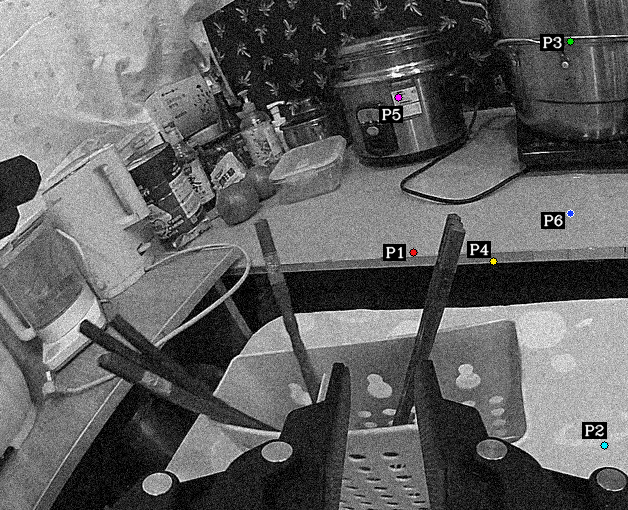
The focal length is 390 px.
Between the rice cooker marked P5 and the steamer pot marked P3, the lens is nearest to the steamer pot.
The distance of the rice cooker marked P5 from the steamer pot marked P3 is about 13 inches.
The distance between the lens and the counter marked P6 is 17 inches.
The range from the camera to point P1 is 19 inches.
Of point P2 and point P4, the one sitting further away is point P4.
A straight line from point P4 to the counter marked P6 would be 5 inches long.
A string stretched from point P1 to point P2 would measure 13 inches.
